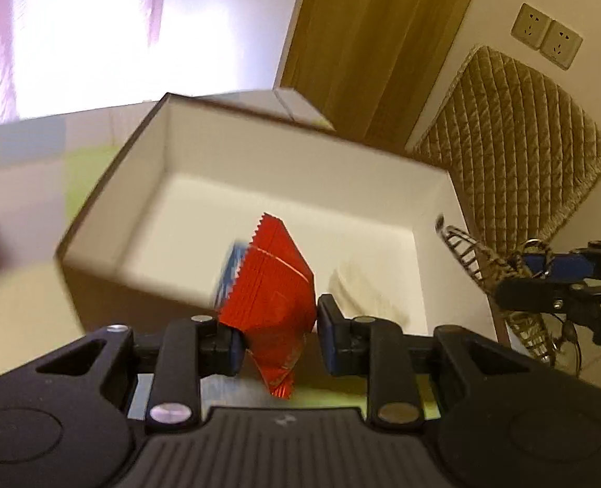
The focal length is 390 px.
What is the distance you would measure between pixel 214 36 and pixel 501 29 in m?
0.72

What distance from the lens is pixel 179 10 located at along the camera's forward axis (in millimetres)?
1013

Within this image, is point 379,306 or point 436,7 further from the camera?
point 436,7

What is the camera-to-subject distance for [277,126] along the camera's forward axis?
0.41 m

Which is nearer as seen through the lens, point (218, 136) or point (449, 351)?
point (449, 351)

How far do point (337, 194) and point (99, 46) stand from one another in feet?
3.93

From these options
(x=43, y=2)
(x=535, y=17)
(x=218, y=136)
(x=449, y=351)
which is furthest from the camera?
(x=43, y=2)

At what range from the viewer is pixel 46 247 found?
34.4cm

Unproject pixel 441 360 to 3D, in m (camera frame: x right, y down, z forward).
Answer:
(0.033, 0.028, 0.085)

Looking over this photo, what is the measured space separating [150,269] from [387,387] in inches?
13.36

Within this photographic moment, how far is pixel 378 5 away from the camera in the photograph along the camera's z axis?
2.142ft

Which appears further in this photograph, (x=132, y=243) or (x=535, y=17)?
(x=535, y=17)

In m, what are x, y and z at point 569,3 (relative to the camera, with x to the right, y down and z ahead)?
(0.601, -0.502, 0.573)

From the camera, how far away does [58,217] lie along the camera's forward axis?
0.37 meters

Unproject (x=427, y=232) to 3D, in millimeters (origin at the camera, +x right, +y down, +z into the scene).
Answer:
(156, -12, 464)

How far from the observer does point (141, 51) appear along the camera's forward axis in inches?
48.69

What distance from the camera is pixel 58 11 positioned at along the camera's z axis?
3.095 ft

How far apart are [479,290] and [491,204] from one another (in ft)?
1.95

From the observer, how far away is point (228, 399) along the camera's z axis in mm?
309

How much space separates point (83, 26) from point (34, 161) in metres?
0.99

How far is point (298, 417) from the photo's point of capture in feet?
0.21

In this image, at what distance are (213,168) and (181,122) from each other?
0.07 metres

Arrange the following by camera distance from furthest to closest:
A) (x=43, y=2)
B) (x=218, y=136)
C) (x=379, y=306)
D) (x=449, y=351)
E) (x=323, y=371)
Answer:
(x=43, y=2) > (x=218, y=136) > (x=379, y=306) > (x=323, y=371) > (x=449, y=351)
